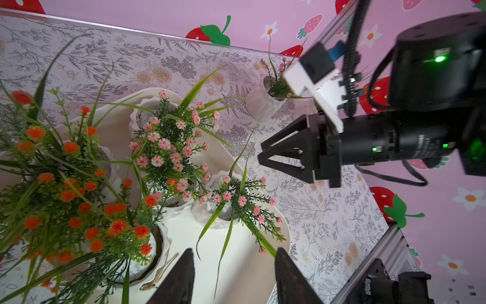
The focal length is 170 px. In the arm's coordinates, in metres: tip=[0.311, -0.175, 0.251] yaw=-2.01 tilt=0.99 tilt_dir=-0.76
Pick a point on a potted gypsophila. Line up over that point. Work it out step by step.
Potted gypsophila: at (166, 125)
Spot straight below the gripper: (177, 248)
Gap right in the image ≈ -0.051 m
Gap up in the image ≈ 0.129 m
Image right, in the arm's axes = (cos(yaw), sin(yaw)) = (cos(-2.01), sin(-2.01)) = (-0.425, -0.905)
Image up, in the arm's axes = (-sin(yaw), cos(yaw)) = (0.905, -0.425)
Move = gap right × image right + gap up × image up = -0.051 × (-0.425, -0.905) + 0.129 × (0.905, -0.425) = (0.138, -0.009) m
Target = tip + move = (0.311, -0.175) + (0.138, -0.009) = (0.449, -0.184) m
Length of the move = √(0.138² + (-0.009)²) = 0.138 m
Lined up before the move (within 0.02 m)? 0.138 ≥ 0.02, so no
